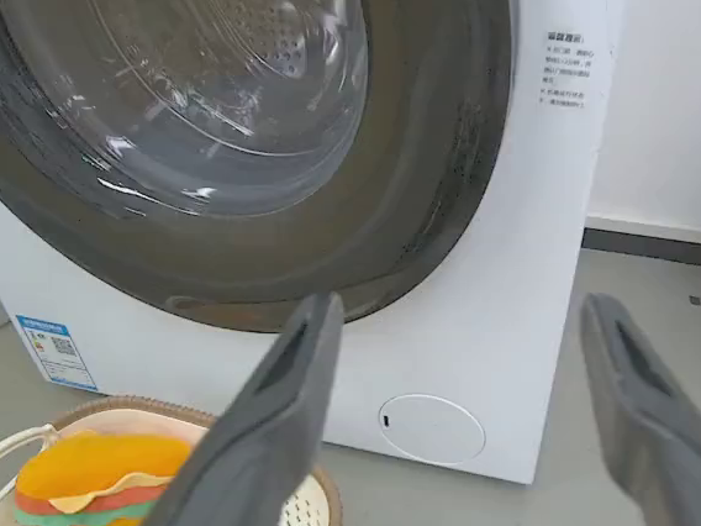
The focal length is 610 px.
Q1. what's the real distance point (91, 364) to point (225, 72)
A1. 41.3 centimeters.

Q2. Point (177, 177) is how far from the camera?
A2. 56.7 centimeters.

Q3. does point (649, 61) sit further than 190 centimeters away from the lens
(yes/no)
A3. No.

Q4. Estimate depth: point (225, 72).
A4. 51.4 centimeters.

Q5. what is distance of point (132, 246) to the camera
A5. 56.1 centimeters.

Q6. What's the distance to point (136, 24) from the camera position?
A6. 51.3 centimeters.

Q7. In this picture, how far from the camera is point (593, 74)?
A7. 36.3 centimeters.

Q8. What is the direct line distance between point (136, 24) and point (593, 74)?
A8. 35.8 centimeters.

